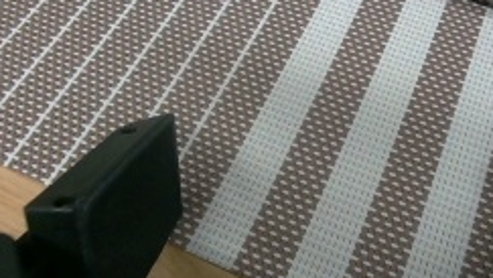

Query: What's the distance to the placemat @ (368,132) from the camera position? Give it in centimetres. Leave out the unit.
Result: 11.9
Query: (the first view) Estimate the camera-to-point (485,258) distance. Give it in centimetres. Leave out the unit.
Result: 10.3
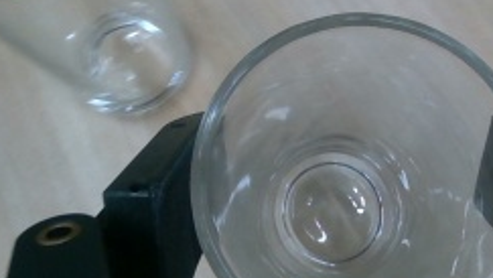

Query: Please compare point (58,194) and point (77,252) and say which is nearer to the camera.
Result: point (77,252)
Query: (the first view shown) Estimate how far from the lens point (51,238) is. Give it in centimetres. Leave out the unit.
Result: 6.8
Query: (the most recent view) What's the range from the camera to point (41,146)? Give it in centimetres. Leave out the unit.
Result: 22.3
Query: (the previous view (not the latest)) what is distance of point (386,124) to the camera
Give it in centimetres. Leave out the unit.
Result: 12.0
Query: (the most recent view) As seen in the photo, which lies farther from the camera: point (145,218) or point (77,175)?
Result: point (77,175)
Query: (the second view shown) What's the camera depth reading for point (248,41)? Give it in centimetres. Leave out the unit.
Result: 22.8
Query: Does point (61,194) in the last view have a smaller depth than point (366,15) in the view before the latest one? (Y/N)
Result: N.
